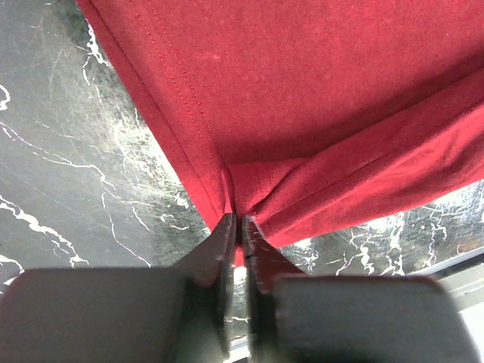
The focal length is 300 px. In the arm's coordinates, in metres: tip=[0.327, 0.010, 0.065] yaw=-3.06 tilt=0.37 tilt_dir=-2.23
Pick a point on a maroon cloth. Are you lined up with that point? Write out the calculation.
Maroon cloth: pixel (333, 111)
Where the gripper would land: (220, 171)
Gap right in the picture ≈ 0.073 m
Gap up in the picture ≈ 0.034 m
Picture right, in the arm's axes = (cos(yaw), sin(yaw)) = (cos(-3.06), sin(-3.06)) = (-0.997, -0.082)
Picture up, in the arm's axes = (-sin(yaw), cos(yaw)) = (0.082, -0.997)
Move = gap right · picture right + gap up · picture up = 0.073 · (-0.997, -0.082) + 0.034 · (0.082, -0.997) = (-0.070, -0.040) m
Goal = tip + move = (0.327, 0.010) + (-0.070, -0.040) = (0.257, -0.030) m
Length of the move = √((-0.070)² + (-0.040)²) = 0.081 m
Lined up (within 0.02 m)? 0.081 ≥ 0.02, so no
